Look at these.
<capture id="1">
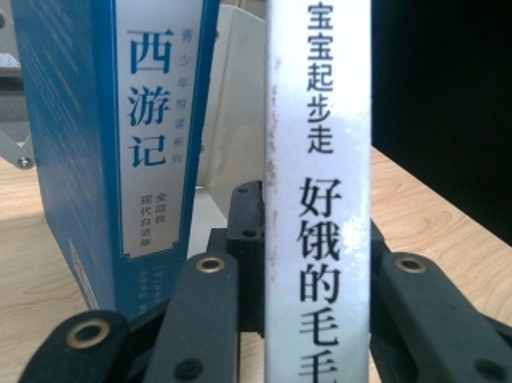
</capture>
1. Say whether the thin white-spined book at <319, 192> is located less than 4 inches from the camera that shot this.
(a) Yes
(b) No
(a) Yes
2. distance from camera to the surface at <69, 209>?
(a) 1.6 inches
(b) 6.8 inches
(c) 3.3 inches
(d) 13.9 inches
(b) 6.8 inches
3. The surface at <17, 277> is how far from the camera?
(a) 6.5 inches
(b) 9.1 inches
(b) 9.1 inches
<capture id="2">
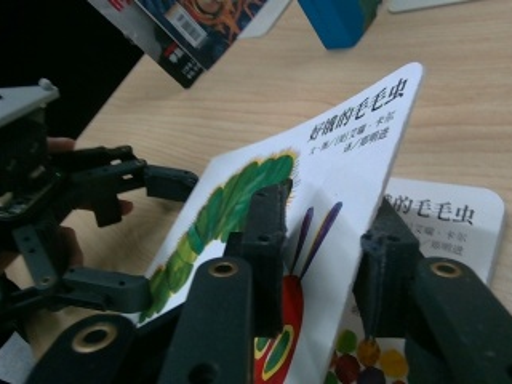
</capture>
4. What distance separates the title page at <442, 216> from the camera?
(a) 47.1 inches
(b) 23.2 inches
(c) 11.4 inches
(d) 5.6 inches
(d) 5.6 inches
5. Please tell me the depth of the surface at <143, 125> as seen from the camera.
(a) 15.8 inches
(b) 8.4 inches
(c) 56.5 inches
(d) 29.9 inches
(a) 15.8 inches
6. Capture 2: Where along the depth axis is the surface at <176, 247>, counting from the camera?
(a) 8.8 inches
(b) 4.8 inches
(a) 8.8 inches
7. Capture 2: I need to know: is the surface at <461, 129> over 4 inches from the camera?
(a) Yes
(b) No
(a) Yes
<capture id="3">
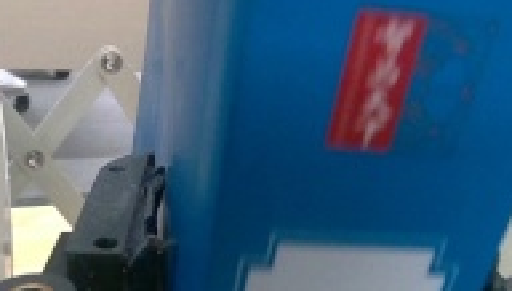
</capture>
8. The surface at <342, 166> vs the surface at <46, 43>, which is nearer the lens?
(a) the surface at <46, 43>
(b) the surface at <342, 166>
(b) the surface at <342, 166>
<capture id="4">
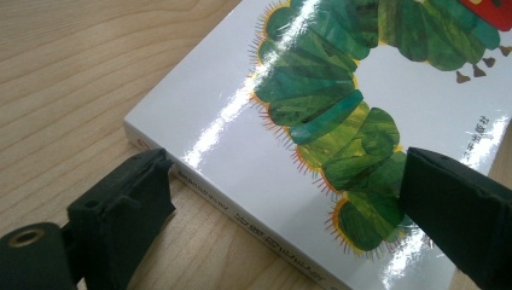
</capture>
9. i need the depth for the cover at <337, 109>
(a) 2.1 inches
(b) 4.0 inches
(b) 4.0 inches
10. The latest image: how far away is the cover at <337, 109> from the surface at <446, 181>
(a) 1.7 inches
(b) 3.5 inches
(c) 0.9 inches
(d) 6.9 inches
(a) 1.7 inches
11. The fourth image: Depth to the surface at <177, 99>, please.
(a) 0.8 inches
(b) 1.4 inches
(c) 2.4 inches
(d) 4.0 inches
(d) 4.0 inches
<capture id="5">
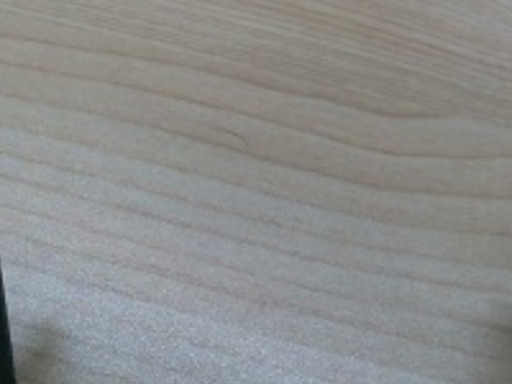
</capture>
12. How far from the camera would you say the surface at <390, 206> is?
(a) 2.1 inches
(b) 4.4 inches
(b) 4.4 inches
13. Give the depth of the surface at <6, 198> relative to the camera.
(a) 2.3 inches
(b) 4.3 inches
(b) 4.3 inches
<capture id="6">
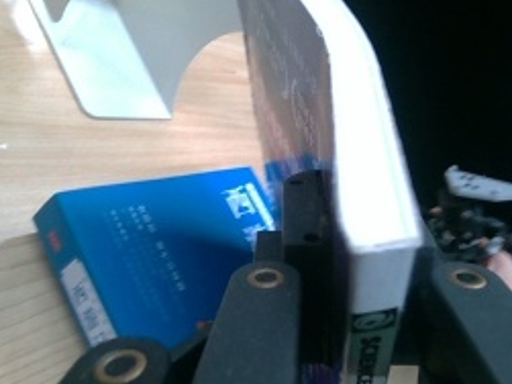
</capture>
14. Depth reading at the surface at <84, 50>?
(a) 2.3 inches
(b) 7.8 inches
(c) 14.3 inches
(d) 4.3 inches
(c) 14.3 inches
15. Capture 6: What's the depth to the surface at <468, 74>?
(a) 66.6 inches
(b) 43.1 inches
(b) 43.1 inches
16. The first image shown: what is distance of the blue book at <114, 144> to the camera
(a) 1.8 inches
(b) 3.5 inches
(b) 3.5 inches
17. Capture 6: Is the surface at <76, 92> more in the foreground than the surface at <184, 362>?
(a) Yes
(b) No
(b) No
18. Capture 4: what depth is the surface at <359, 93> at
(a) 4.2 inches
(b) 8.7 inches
(a) 4.2 inches
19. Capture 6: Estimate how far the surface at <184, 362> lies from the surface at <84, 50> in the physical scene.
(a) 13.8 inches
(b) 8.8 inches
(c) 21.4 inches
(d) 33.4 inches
(a) 13.8 inches
